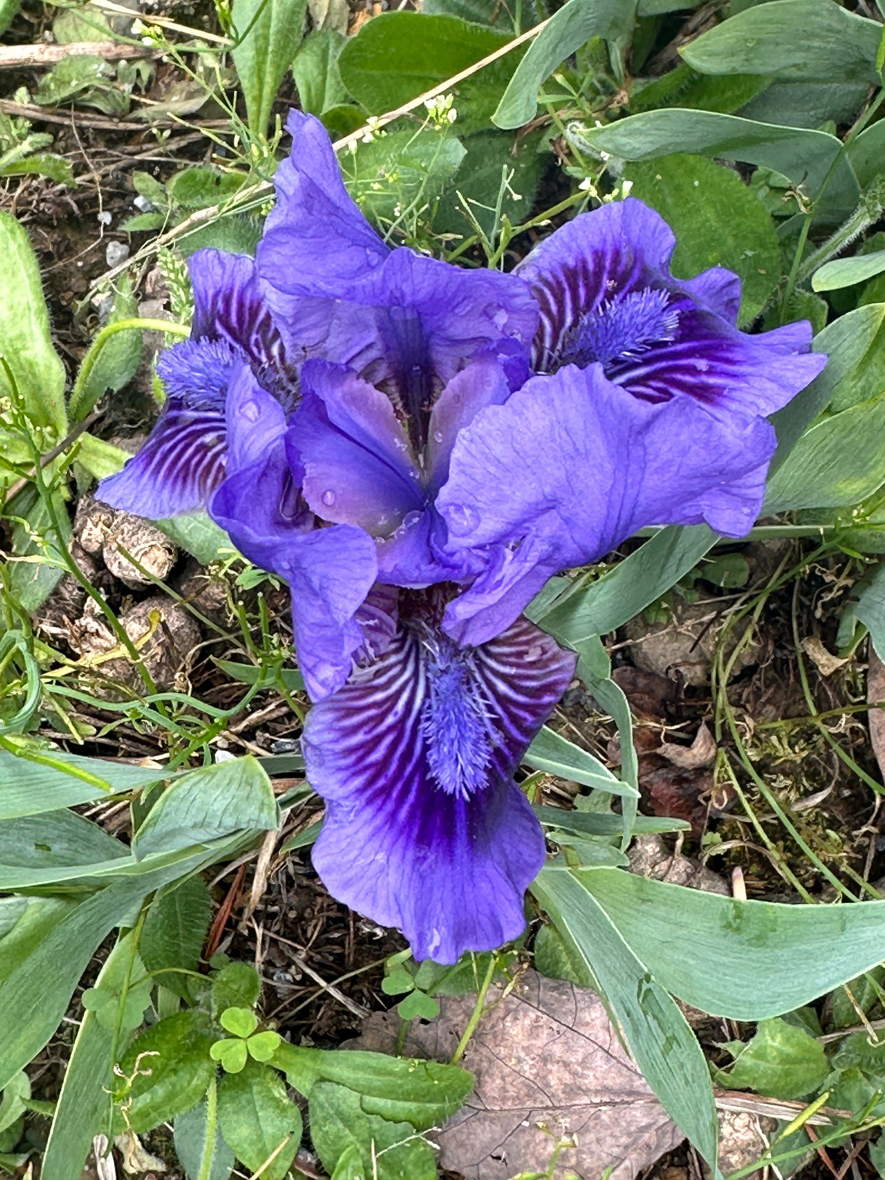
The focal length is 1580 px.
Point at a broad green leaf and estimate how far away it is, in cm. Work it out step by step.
Location: (637, 1006)
Edge pixels: (552, 866), (715, 1161)
Apparent span = sqrt((715 - 552)^2 + (1161 - 866)^2) = 337 px
Actual span ≈ 3.6 cm
Depth = focal length * actual span / apparent span = 1580 * 3.6 / 337 = 16.9 cm
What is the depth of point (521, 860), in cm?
16.2
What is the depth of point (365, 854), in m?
0.159
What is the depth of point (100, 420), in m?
0.237
